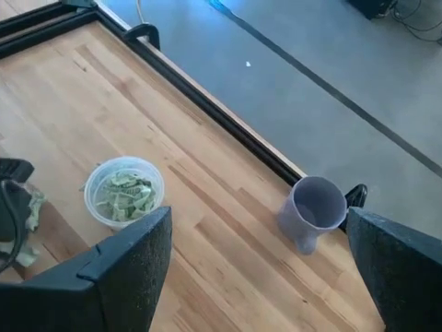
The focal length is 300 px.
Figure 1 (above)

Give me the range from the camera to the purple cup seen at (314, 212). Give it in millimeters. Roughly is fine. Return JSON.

{"value_mm": 496}

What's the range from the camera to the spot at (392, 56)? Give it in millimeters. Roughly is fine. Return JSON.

{"value_mm": 2203}

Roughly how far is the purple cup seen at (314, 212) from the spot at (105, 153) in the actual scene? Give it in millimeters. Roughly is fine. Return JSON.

{"value_mm": 379}

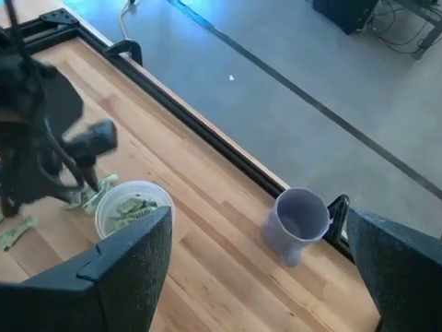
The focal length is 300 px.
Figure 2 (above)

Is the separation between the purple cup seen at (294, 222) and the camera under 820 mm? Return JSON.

{"value": true}

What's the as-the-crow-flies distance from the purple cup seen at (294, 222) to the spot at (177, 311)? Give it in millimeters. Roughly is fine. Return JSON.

{"value_mm": 231}

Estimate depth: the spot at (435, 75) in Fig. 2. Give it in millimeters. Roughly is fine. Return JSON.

{"value_mm": 2405}

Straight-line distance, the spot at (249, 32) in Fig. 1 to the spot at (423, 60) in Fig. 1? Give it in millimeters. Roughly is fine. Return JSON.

{"value_mm": 1381}

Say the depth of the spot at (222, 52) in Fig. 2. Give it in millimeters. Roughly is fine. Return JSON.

{"value_mm": 2093}

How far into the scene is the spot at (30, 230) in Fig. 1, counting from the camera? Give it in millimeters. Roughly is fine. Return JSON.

{"value_mm": 460}

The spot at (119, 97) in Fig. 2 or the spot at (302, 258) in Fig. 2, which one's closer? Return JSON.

{"value": "spot at (302, 258) in Fig. 2"}

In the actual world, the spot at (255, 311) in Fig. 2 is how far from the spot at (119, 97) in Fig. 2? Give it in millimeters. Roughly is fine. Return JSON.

{"value_mm": 485}

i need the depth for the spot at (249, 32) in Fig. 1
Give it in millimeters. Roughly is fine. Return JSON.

{"value_mm": 2095}

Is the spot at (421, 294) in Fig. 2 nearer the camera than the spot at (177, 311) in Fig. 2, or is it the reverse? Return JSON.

{"value": "spot at (421, 294) in Fig. 2"}

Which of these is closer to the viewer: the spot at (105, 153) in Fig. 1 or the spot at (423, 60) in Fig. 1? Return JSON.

{"value": "spot at (105, 153) in Fig. 1"}

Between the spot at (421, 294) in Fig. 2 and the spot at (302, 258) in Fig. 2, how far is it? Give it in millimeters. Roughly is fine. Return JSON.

{"value_mm": 475}

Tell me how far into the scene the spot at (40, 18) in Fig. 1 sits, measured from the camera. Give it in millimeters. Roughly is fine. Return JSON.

{"value_mm": 664}

